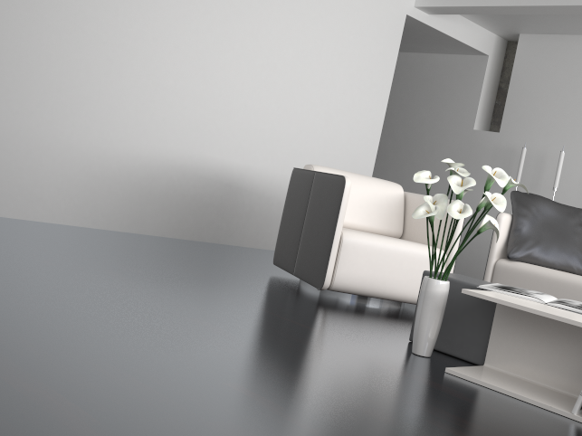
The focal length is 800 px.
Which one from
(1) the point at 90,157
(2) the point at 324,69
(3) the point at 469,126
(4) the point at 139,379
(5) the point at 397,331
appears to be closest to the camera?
(4) the point at 139,379

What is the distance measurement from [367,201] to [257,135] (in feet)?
5.11

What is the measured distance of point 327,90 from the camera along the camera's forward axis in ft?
21.4

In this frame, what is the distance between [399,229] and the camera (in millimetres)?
4888

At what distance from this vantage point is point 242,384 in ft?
7.31

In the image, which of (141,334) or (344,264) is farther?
(344,264)

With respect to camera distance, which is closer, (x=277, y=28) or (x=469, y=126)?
(x=277, y=28)

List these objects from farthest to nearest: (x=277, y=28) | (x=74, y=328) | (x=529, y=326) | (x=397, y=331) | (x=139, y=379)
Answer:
(x=277, y=28)
(x=397, y=331)
(x=529, y=326)
(x=74, y=328)
(x=139, y=379)

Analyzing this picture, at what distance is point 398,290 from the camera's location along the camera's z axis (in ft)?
14.1

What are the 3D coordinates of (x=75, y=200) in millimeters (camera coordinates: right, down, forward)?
(-1374, -118, 5191)

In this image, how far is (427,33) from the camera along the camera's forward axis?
300 inches

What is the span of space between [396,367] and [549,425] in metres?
0.59

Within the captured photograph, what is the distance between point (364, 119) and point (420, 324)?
3928 mm

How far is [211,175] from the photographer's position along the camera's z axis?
588cm

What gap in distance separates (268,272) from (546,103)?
3922 millimetres

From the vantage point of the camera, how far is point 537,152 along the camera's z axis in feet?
24.6

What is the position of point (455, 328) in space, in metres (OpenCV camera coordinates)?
(0.69, 0.46, 3.32)

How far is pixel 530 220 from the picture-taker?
4.92m

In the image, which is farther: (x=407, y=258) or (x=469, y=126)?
(x=469, y=126)

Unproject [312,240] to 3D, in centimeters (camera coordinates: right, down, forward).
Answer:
(12, 12, 439)

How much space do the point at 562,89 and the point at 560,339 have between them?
4.96 m

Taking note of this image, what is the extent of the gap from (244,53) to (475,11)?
2.21m

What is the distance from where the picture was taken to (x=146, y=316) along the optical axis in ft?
9.44
